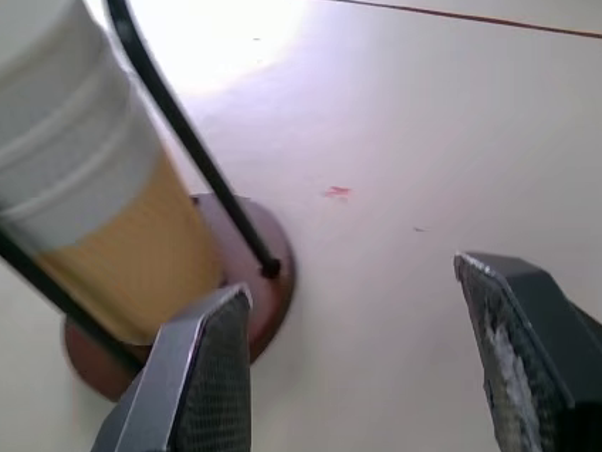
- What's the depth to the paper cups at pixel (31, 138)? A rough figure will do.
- 14 cm
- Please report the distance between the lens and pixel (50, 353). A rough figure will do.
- 23 cm
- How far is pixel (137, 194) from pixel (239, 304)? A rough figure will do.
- 9 cm
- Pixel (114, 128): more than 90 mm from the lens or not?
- yes
